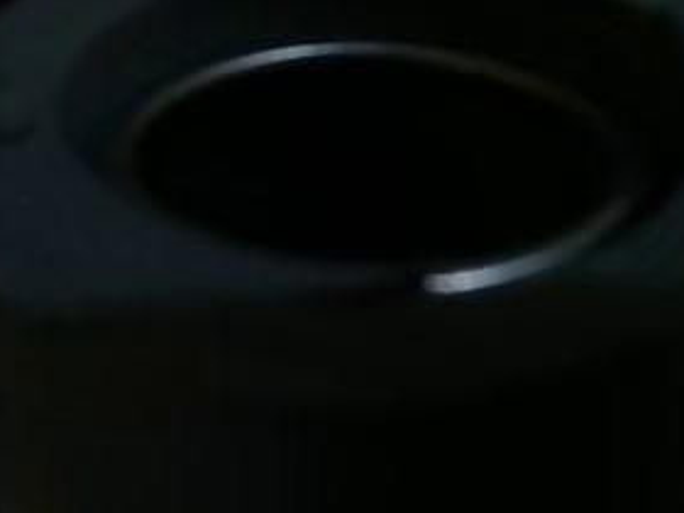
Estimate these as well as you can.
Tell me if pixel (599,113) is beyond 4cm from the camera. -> Yes
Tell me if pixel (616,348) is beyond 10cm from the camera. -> No
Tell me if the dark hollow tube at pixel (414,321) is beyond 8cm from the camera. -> No
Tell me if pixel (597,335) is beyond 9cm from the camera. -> No
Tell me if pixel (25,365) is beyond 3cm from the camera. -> Yes
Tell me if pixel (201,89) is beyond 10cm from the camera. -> No
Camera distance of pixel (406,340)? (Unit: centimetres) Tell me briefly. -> Close to 5.9cm.
